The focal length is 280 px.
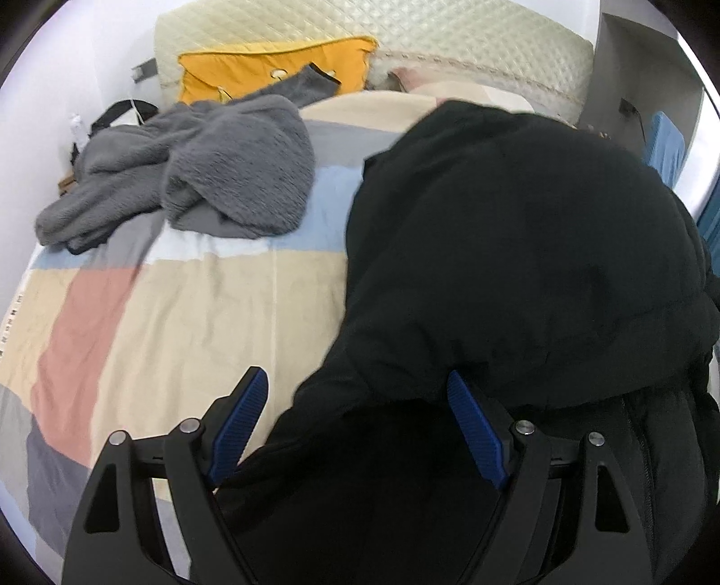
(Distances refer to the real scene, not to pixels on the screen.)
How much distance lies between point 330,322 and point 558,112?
1.270 metres

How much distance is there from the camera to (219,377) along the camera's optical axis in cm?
18.2

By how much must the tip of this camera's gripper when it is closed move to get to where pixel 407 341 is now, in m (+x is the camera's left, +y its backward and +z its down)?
(-0.021, 0.021, -0.017)

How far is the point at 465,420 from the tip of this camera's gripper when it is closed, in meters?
0.058

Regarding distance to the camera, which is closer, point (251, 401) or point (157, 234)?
point (251, 401)

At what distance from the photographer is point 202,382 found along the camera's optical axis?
17.7cm

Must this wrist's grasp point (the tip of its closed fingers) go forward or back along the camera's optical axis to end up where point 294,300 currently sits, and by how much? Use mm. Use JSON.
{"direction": "forward", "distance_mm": 100}

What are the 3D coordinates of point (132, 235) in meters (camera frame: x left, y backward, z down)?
(0.306, -0.278, -0.083)

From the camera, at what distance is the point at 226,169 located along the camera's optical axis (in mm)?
254

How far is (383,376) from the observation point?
11.6cm

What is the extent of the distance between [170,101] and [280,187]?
3.134ft

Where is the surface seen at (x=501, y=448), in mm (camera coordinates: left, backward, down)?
(-42, -63, 44)

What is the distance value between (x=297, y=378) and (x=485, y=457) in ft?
0.479

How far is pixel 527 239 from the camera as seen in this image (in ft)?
0.315

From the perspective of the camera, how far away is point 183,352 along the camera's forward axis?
0.193 m

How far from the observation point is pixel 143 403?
0.157 meters

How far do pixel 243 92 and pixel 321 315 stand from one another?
735 millimetres

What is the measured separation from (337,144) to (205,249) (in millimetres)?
264

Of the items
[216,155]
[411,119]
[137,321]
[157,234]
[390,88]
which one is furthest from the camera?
[390,88]

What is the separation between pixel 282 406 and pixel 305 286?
10.6 cm

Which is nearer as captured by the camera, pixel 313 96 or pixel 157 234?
pixel 157 234

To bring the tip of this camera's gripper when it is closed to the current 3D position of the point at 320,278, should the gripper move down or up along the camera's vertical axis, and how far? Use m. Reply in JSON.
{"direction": "up", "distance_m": 0.051}

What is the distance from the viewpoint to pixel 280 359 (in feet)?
0.646

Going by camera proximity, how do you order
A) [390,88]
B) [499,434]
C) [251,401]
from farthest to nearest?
1. [390,88]
2. [251,401]
3. [499,434]

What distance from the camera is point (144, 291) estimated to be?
23.2cm

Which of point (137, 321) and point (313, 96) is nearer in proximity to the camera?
point (137, 321)

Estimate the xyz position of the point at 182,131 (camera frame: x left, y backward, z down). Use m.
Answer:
(0.271, -0.310, -0.257)
